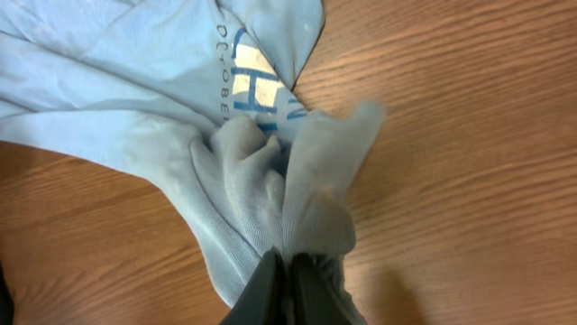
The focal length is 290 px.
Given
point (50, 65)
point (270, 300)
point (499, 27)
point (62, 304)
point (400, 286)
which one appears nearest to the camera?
point (270, 300)

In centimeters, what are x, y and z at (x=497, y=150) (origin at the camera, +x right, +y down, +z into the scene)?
(22.1, -1.1, 30.4)

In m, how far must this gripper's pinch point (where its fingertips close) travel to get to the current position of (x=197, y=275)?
0.341

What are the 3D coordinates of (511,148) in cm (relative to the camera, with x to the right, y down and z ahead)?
(23.4, -1.3, 30.1)

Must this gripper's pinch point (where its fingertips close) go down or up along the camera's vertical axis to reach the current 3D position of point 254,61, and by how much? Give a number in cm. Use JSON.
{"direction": "up", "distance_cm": 14.3}

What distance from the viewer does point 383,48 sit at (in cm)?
31.1

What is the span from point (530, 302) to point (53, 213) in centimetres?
62.2

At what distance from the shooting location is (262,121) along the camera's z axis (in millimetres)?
332

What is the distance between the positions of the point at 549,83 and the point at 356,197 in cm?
22.1

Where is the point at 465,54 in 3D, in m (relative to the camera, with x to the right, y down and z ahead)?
(0.184, -0.109, 0.297)

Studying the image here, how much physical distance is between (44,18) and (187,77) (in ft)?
0.708

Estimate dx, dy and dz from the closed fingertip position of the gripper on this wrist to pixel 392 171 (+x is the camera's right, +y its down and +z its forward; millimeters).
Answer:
(119, -24, 231)

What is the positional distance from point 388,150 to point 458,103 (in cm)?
8.5

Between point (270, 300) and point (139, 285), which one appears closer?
point (270, 300)

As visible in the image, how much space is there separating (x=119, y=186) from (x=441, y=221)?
0.407 meters

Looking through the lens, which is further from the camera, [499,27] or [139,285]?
[139,285]

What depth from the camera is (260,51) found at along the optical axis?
0.318 metres

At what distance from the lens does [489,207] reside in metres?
0.312

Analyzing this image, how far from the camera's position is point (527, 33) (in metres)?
0.285

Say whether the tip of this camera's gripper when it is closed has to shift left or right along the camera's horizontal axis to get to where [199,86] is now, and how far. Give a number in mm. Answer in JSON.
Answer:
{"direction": "left", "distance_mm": 103}

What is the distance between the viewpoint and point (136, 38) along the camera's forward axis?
0.352m

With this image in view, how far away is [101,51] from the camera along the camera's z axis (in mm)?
369

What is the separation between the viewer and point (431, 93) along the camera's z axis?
308 mm

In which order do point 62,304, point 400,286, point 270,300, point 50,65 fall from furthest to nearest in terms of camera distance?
point 62,304 → point 50,65 → point 400,286 → point 270,300

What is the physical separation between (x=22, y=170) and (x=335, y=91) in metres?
0.462

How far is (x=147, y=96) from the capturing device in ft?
1.172

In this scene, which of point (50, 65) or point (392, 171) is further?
point (50, 65)
